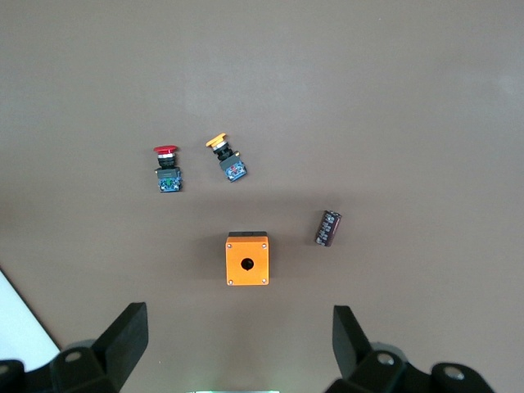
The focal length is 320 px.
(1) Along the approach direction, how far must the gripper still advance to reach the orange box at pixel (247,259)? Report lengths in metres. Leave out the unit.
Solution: 0.377
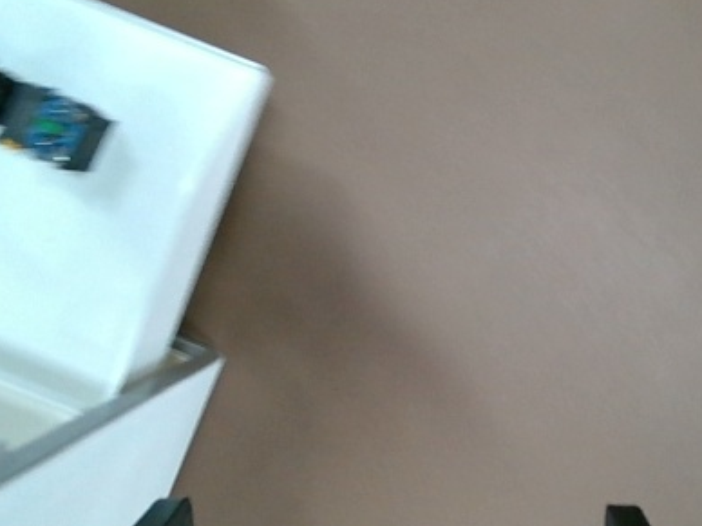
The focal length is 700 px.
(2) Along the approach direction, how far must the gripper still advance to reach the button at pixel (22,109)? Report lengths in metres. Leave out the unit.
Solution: 0.209
